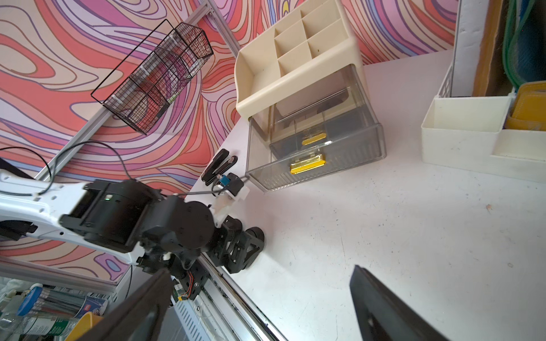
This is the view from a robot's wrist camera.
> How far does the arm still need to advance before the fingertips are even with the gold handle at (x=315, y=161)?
About 0.173 meters.
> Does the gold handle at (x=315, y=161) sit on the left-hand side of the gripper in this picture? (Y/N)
N.
